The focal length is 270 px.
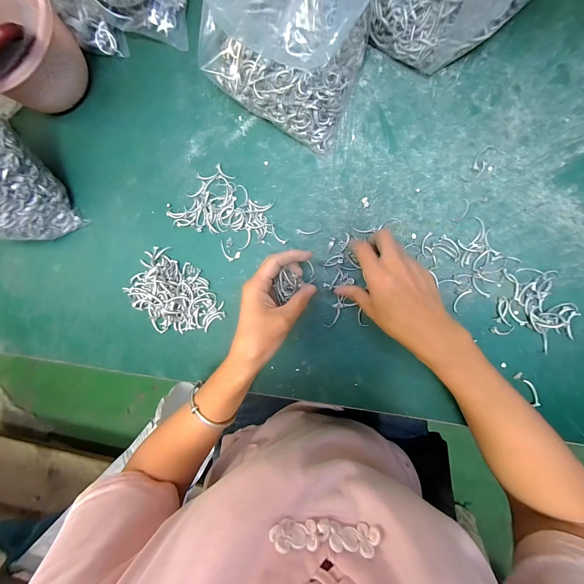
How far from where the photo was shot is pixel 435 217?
12.64 inches

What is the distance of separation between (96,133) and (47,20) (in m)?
0.12

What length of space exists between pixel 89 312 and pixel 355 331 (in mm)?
380

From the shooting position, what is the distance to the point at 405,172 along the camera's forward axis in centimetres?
32.8

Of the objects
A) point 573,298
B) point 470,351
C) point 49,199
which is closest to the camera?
point 470,351

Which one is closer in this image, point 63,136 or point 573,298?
point 573,298

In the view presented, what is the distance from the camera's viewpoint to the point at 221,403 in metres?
0.27

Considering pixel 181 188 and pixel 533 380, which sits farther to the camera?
pixel 181 188

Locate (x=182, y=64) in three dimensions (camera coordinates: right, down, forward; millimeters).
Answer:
(-155, -322, 375)

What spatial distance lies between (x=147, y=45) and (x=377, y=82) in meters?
0.33

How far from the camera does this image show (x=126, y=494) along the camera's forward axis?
246mm

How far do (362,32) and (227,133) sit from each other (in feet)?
0.64

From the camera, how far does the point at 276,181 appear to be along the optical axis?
35.2cm

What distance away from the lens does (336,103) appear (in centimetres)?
31.1

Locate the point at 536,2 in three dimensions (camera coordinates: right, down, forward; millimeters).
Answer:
(289, -342, 313)

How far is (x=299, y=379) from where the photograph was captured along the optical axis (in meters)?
0.34

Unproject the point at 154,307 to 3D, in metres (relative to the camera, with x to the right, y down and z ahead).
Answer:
(-0.186, 0.021, 0.359)

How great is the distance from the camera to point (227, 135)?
36.3 cm

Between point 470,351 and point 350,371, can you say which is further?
point 350,371

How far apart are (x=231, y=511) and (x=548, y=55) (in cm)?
55.5

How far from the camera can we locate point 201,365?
0.36 meters

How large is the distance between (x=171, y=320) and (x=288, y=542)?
0.28 m

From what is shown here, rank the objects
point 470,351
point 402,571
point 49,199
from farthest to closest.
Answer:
point 49,199, point 470,351, point 402,571
